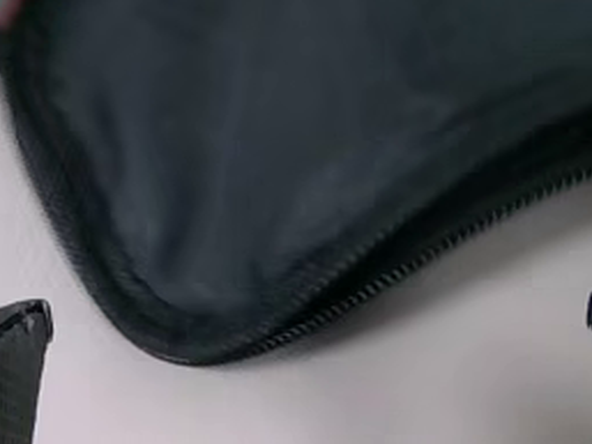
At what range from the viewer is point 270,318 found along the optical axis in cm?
15.7

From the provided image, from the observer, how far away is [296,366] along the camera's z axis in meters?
0.163

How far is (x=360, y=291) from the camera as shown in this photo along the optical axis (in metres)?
0.155

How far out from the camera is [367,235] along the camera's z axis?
6.02 inches

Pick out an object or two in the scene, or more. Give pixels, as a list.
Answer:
- case (422, 44)

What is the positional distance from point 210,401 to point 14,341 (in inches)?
3.15

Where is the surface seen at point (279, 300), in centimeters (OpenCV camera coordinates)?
(-0.3, 1.3, 15.7)

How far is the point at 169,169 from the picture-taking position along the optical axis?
18.5 cm

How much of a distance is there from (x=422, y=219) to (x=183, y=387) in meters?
0.055

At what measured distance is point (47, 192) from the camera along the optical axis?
0.195 m

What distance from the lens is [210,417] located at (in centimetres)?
16.3

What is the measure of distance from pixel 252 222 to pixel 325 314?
0.077 ft

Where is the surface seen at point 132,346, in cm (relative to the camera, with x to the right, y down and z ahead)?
(-3.3, 2.5, 17.9)

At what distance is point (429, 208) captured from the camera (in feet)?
0.494
